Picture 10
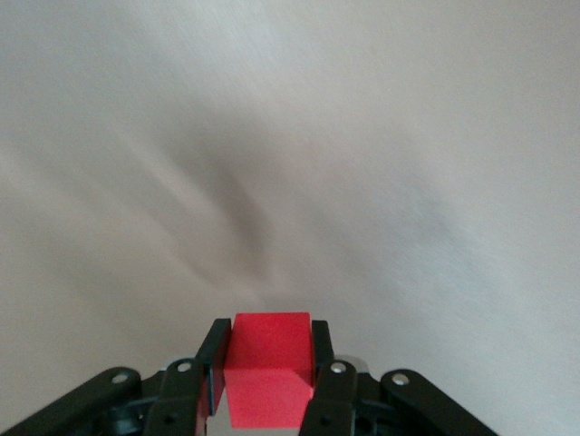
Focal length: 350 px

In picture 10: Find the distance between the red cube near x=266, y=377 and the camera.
0.137 meters.
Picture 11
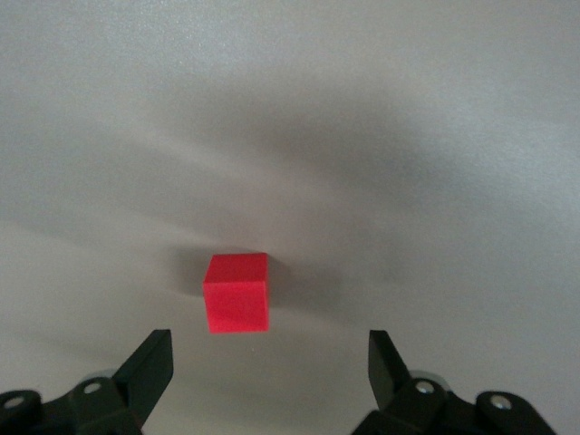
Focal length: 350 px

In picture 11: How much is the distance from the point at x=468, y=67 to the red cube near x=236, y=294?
0.175 meters.
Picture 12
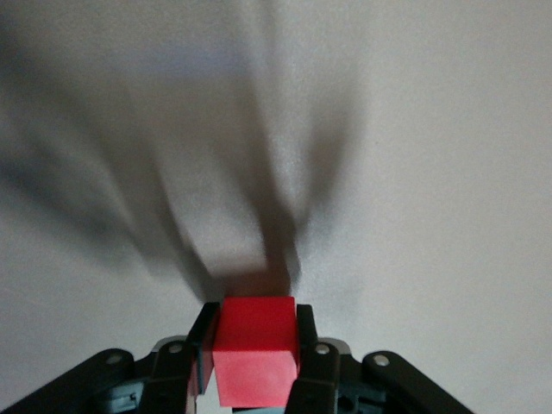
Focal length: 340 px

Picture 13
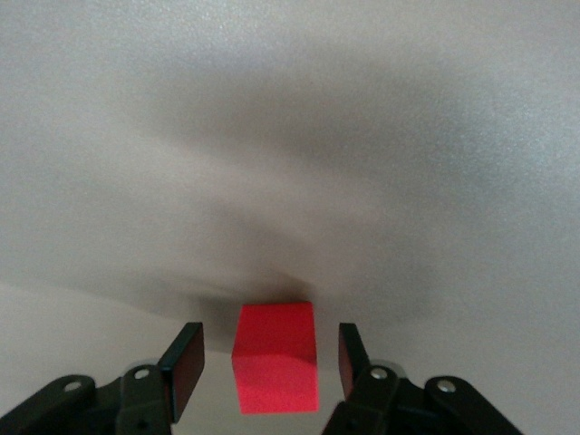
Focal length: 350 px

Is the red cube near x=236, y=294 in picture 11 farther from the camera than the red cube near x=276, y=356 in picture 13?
Yes.
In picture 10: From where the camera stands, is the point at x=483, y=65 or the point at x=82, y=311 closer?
The point at x=483, y=65.
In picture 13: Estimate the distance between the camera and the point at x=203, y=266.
0.167 meters.
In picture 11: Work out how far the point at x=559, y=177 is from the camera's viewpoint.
0.206 meters.
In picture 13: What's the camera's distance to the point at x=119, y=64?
0.133 meters.
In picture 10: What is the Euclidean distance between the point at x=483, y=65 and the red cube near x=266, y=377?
0.173 meters.
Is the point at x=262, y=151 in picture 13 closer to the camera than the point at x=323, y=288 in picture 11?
Yes.
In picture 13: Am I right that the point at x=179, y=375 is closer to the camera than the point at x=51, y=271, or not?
Yes.
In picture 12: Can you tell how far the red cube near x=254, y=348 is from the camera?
0.134 meters.
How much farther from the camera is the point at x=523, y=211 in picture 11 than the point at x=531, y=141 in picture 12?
0.085 meters.
